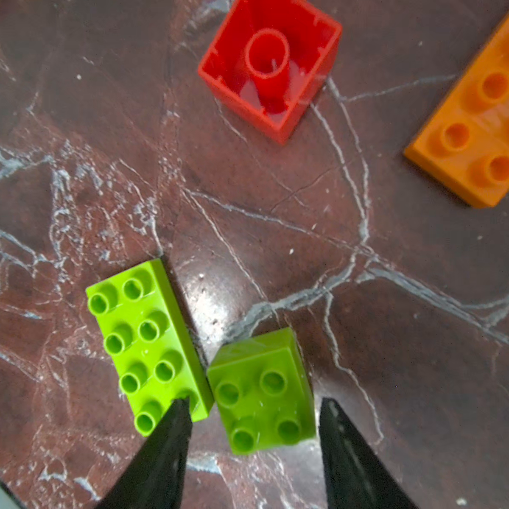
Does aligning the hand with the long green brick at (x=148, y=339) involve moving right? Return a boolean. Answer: false
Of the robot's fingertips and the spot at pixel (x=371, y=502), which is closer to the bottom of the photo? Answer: The spot at pixel (x=371, y=502) is nearer the bottom of the photo than the robot's fingertips.
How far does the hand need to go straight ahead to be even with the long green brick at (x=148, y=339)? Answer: 22 mm from the fingertips.
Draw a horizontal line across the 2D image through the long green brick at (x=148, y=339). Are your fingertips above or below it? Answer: In the 2D image, the fingertips are below the long green brick at (x=148, y=339).
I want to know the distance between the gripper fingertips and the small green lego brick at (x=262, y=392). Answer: I estimate 6 mm.
